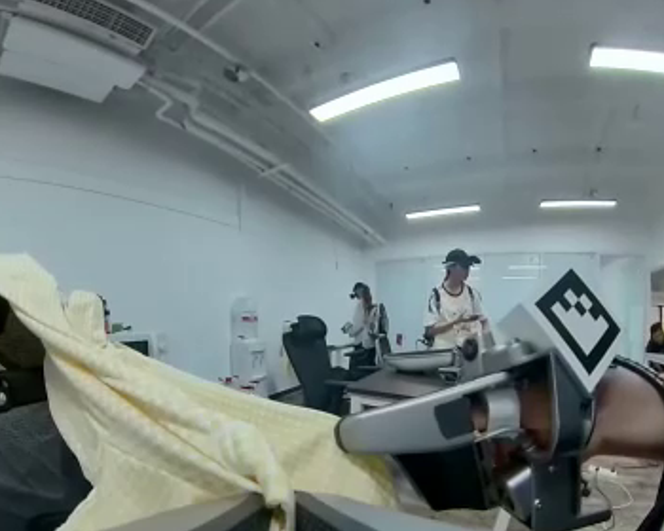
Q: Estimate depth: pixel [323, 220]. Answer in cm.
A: 517.6
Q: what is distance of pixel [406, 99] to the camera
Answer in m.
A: 3.559
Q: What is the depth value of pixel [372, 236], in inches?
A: 232.1
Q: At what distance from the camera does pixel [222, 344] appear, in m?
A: 2.832
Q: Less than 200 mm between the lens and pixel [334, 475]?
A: yes
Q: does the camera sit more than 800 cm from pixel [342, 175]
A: no
